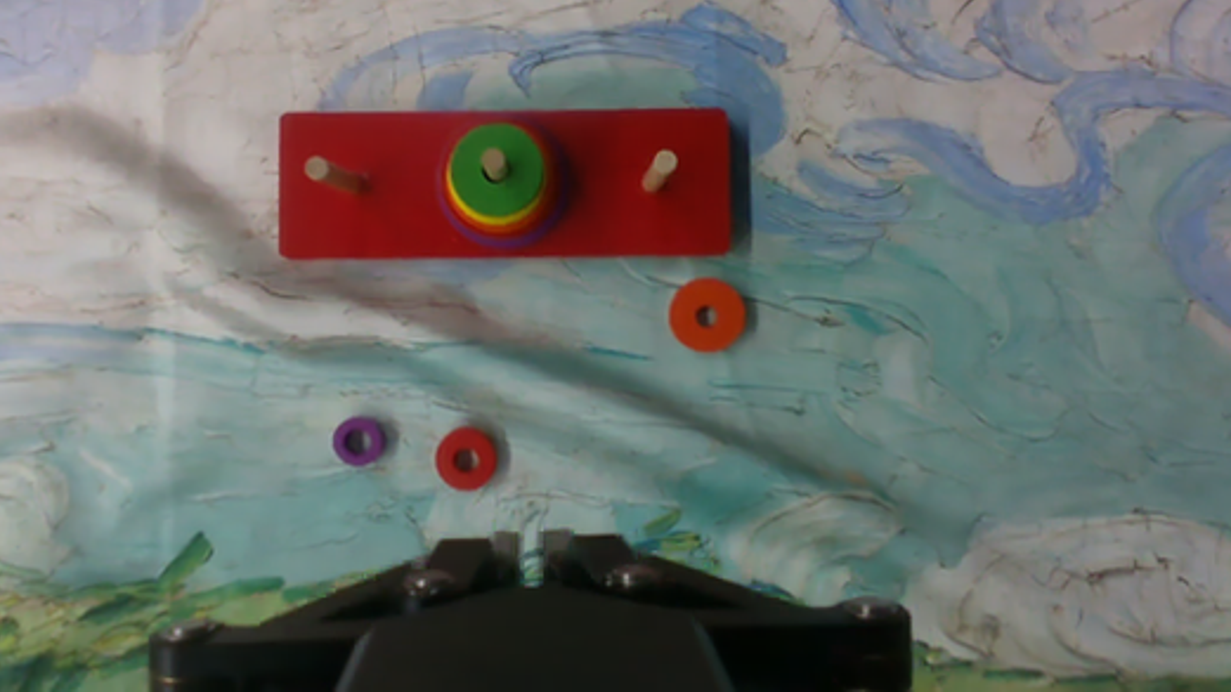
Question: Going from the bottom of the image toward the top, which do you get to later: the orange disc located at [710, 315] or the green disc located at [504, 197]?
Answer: the green disc

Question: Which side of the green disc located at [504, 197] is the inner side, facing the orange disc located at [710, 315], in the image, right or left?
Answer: right

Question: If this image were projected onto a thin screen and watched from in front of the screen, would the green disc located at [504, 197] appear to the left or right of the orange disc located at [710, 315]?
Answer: left

